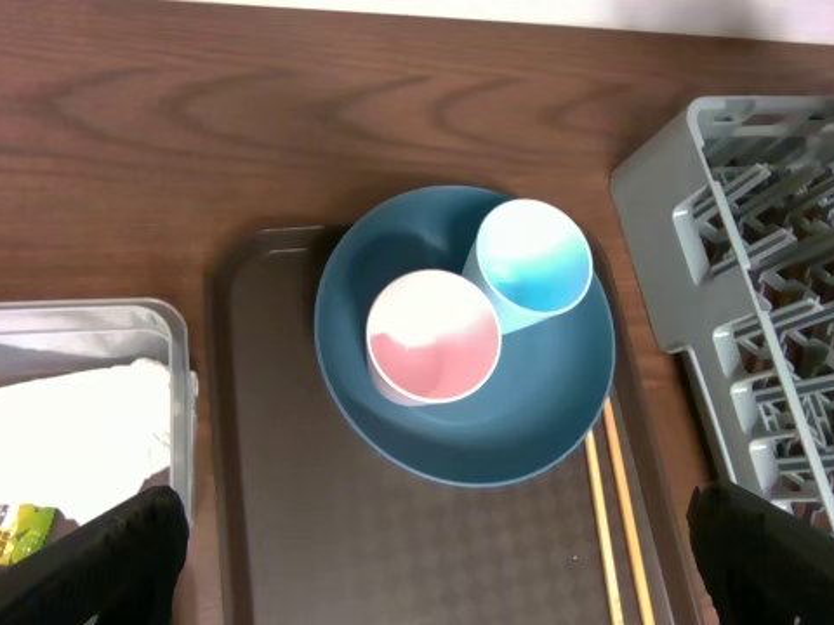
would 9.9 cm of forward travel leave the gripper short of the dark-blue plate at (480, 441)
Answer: yes
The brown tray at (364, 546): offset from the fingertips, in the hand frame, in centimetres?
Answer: 4.7 cm left; 21.4 cm down; 18.2 cm forward
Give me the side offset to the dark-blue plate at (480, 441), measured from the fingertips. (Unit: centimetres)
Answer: 2.7 cm right
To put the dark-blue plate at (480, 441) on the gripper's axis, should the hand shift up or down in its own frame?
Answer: down
